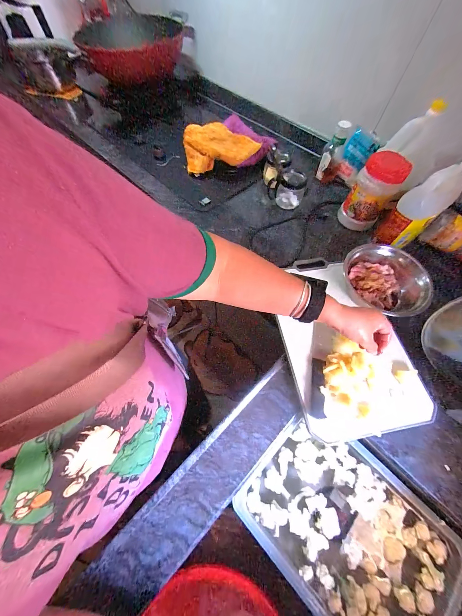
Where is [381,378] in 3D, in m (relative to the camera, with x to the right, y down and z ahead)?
(0.297, 0.139, 0.444)

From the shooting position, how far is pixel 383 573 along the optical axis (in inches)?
14.12

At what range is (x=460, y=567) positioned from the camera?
35.3 cm

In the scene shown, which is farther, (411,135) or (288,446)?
(411,135)

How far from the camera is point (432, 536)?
15.03 inches

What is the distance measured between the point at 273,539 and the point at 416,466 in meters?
0.282

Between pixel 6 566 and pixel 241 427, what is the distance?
0.328 m

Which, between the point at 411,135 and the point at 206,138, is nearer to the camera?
the point at 411,135

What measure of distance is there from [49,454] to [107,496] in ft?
0.352

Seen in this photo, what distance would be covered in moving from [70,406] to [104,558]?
14.29 inches

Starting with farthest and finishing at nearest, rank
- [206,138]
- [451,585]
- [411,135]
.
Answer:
[206,138] → [411,135] → [451,585]

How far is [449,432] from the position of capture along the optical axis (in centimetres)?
41.6

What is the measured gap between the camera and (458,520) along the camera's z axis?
1.201 feet

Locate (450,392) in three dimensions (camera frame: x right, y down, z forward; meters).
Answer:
(0.421, 0.162, 0.431)

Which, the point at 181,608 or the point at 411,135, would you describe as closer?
the point at 181,608

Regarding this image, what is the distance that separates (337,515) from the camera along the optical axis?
0.402 meters

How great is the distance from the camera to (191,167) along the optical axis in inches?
29.45

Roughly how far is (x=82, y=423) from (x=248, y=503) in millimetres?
378

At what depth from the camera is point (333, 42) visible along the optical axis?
477 mm

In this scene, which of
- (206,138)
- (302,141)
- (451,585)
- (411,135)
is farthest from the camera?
(302,141)

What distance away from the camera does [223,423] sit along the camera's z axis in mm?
423

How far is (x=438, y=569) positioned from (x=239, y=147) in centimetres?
104.1

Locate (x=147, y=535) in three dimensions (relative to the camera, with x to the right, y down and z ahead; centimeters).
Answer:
(-13.2, 35.9, 35.5)
